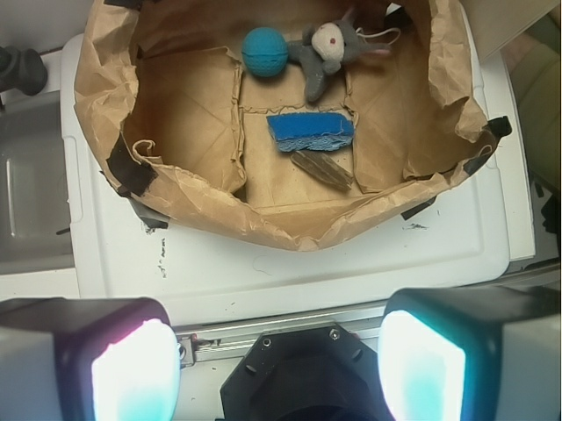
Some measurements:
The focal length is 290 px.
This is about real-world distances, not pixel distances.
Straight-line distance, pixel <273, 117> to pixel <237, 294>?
Best guess: 16 cm.
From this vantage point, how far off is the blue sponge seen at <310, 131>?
24 cm, roughly.
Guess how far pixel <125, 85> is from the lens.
About 17 cm.
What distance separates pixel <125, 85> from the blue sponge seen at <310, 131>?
About 14 cm.
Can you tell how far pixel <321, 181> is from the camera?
I'd say 27 cm.
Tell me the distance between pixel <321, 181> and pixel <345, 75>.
About 10 cm, straight-line.
